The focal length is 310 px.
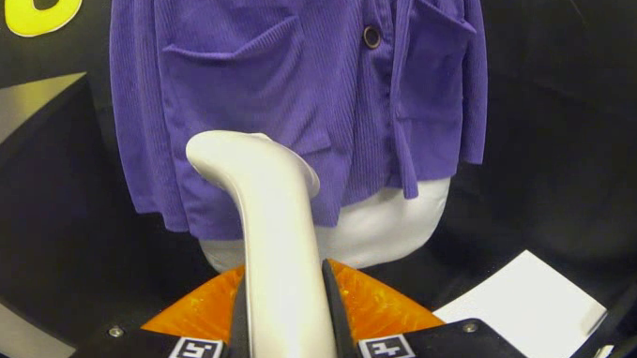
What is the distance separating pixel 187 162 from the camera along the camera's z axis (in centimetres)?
27.7

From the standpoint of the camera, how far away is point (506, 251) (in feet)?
2.280

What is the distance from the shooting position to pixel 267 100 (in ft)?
0.872

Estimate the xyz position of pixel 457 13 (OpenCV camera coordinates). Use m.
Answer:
(0.156, -0.194, 0.260)

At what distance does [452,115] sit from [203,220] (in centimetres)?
30.3

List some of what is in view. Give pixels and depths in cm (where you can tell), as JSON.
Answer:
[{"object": "white sheet", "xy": [525, 318]}, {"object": "white garment", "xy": [380, 229], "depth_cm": 35.7}, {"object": "purple jacket", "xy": [291, 27], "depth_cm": 23.3}, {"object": "garment steamer", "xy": [274, 271], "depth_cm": 11.6}]

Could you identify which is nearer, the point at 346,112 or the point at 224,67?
the point at 224,67

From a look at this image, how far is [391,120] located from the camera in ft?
0.915

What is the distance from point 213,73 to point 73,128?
0.525 feet

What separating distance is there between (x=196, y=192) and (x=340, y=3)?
248mm

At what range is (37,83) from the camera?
0.238m

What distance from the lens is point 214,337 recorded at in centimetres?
8.3

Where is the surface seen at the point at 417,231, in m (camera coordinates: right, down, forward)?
(0.129, 0.082, 0.382)

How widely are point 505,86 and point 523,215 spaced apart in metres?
0.354

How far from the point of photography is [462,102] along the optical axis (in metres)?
0.320

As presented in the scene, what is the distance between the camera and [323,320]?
0.101 metres

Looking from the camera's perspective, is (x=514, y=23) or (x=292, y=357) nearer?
(x=292, y=357)

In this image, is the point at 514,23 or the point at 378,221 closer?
the point at 378,221
